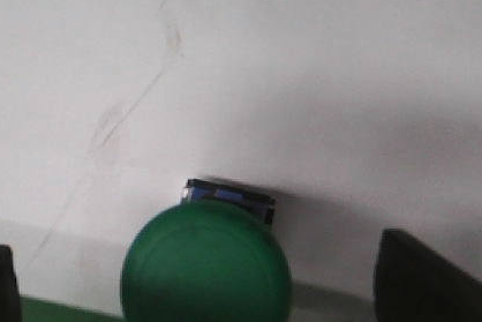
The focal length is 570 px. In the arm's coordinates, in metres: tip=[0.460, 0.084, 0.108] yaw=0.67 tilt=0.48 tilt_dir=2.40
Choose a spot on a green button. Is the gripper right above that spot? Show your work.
Green button: at (206, 283)
Where the gripper would land: (209, 274)
Error right in the image ≈ 0.000 m
Error up in the image ≈ -0.002 m
Image right, in the arm's axes = (cos(yaw), sin(yaw)) = (cos(0.67), sin(0.67)) = (0.784, 0.621)
Image up, in the arm's axes = (-sin(yaw), cos(yaw)) = (-0.621, 0.784)
Move = error right * image right + error up * image up = 0.000 * (0.784, 0.621) + (-0.002) * (-0.621, 0.784) = (0.001, -0.002) m
Goal = tip + move = (0.460, 0.084) + (0.001, -0.002) = (0.461, 0.082) m
Distance to move = sqrt(0.001^2 + (-0.002)^2) = 0.002 m
Lined up (within 0.02 m)? 0.002 < 0.02, so yes
